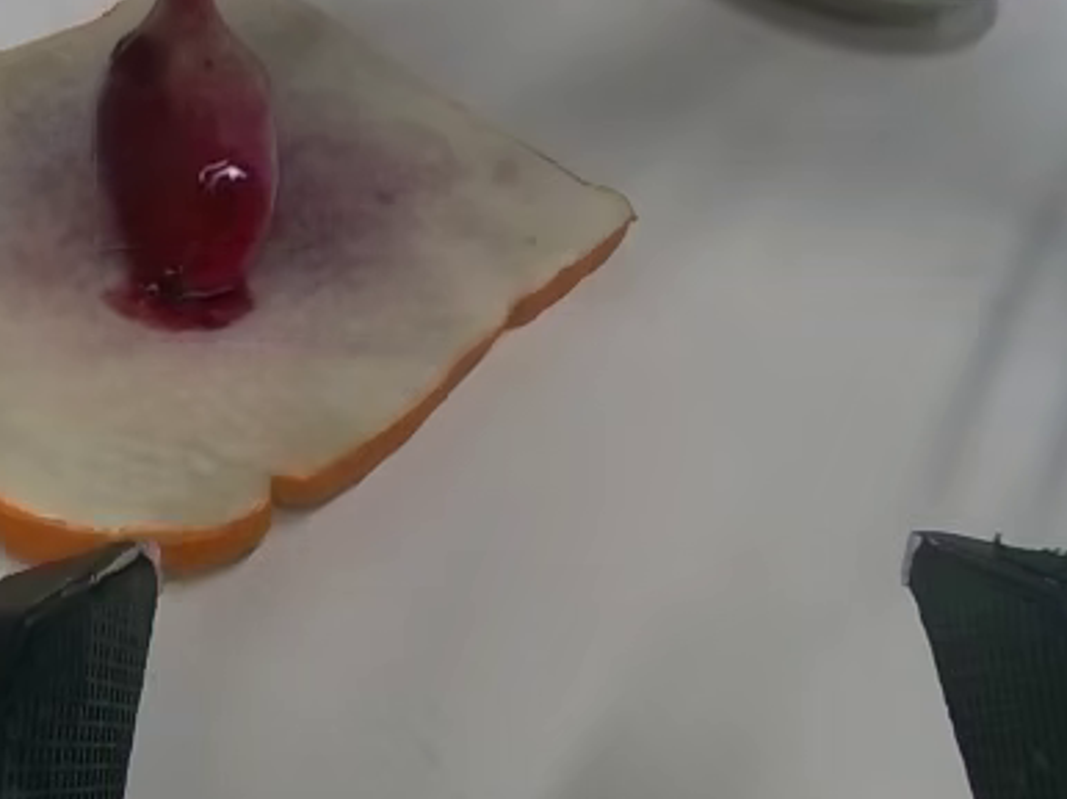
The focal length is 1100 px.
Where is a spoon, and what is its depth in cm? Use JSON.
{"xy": [189, 123], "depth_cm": 15.2}
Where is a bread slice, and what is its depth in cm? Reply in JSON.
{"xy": [156, 344], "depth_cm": 16.7}
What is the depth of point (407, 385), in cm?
17.6
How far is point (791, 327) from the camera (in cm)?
22.4
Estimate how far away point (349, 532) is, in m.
0.167
